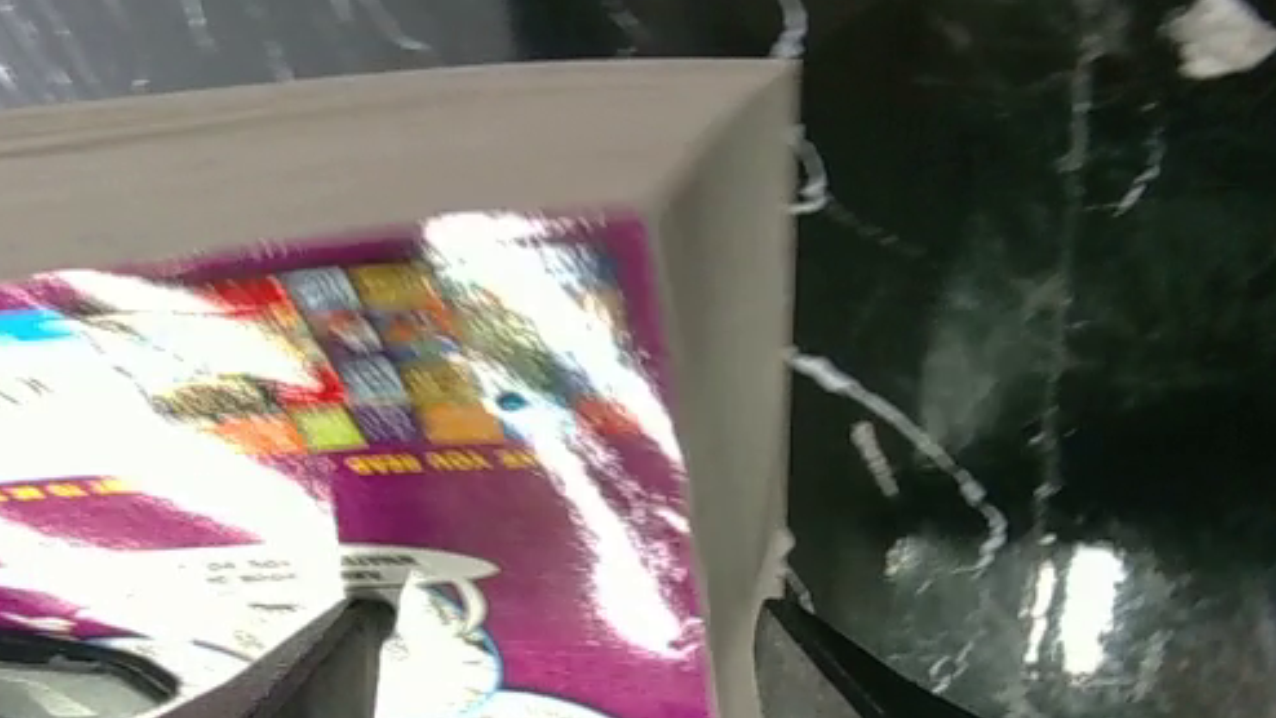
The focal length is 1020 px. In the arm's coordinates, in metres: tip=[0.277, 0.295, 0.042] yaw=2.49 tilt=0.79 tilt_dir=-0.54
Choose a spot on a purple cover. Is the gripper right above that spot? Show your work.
Purple cover: pixel (541, 631)
Going straight down, the gripper lands at: (563, 618)
Gap right in the picture ≈ 0.005 m (measured parallel to the ground, though from here the point appears left of the landing spot)
Gap up in the picture ≈ 0.014 m
Picture right, in the arm's axes = (cos(yaw), sin(yaw)) = (cos(2.49), sin(2.49)) = (-0.795, 0.606)
Picture up, in the arm's axes = (-sin(yaw), cos(yaw)) = (-0.606, -0.795)
Move = gap right × picture right + gap up × picture up = 0.005 × (-0.795, 0.606) + 0.014 × (-0.606, -0.795) = (-0.012, -0.008) m
Goal = tip + move = (0.277, 0.295) + (-0.012, -0.008) = (0.265, 0.287) m
Distance to move = √((-0.012)² + (-0.008)²) = 0.014 m
Lined up (within 0.02 m)? 0.014 < 0.02, so yes
